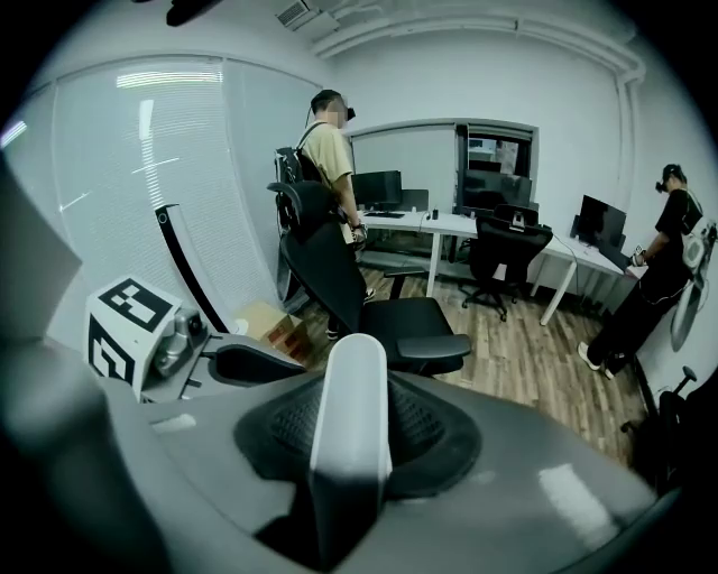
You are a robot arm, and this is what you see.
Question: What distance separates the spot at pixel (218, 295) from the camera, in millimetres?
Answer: 838 mm or so.

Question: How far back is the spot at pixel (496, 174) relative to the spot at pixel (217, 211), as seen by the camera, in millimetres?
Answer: Just about 169 mm.

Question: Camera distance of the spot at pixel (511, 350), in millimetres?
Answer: 1025 mm or so.

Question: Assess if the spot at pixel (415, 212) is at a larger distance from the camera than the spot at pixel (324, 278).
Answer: Yes

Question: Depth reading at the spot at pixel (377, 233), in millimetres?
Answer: 2990 mm.

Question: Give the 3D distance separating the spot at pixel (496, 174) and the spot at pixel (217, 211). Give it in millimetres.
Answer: The distance is about 2233 mm.

